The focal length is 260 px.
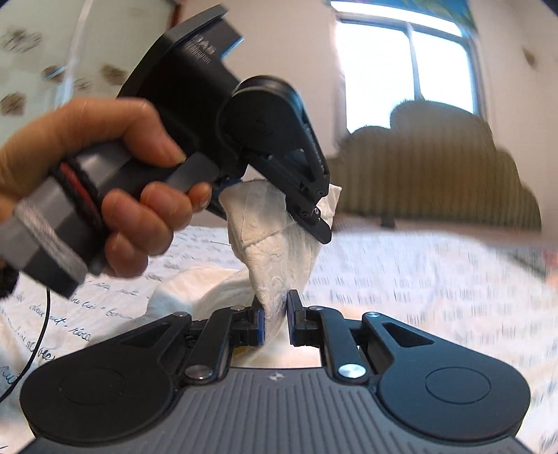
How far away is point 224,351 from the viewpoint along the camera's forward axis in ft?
0.22

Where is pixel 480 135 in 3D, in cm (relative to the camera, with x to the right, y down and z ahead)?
(137.1, -68.1, 126.9)

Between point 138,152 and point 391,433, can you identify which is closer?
point 391,433

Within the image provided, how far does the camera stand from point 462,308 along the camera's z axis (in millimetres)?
321

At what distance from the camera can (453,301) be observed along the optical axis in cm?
34.8

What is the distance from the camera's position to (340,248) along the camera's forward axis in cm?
66.2

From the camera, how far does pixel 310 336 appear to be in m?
0.09

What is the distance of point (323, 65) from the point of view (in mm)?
1392

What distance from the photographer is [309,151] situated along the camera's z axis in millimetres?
141

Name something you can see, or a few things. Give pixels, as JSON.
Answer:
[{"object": "pants", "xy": [276, 251]}]

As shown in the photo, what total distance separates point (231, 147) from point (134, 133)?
57mm

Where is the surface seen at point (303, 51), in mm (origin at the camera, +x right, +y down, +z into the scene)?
(164, -1199, 1377)

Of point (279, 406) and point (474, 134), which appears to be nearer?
point (279, 406)

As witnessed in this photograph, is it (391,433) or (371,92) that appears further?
(371,92)

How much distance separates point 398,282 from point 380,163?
116.8cm

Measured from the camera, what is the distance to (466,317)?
29.6 cm

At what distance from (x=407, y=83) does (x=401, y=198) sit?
81.9 cm

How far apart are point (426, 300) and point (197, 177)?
381 millimetres
